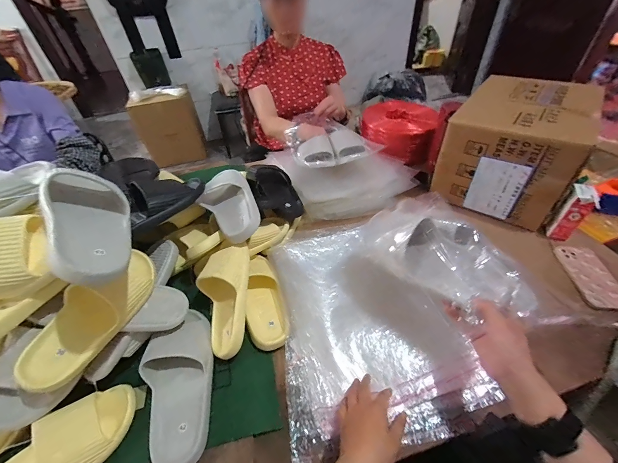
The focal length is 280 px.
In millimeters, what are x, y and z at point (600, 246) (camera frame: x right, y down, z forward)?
(671, 35, 639)

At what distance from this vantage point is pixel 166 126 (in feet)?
6.483

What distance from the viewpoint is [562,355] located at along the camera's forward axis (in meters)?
0.499

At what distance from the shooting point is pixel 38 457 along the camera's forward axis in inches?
15.46

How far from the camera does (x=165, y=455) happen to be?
410 mm

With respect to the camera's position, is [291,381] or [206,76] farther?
[206,76]

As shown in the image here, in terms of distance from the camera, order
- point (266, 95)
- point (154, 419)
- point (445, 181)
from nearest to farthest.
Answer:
point (154, 419) < point (445, 181) < point (266, 95)

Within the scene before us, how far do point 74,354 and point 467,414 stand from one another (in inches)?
24.74

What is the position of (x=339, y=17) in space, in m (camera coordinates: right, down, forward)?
(0.224, -1.559, 2.013)

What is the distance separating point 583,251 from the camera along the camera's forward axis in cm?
62.4

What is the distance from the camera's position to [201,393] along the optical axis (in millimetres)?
475

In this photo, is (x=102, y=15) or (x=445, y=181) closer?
(x=445, y=181)

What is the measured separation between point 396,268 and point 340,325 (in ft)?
0.537

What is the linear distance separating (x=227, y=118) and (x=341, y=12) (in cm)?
111.2

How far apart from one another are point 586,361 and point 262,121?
43.45 inches

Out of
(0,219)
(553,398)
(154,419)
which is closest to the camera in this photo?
(553,398)

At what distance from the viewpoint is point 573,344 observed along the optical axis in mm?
497

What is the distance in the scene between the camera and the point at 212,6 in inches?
69.64

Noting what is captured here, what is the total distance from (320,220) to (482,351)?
0.483 metres

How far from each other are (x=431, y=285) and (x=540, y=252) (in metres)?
0.382

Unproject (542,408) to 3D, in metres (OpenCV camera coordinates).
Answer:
(0.284, 0.216, 0.336)

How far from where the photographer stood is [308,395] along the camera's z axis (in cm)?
46.9

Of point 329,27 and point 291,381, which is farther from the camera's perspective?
point 329,27
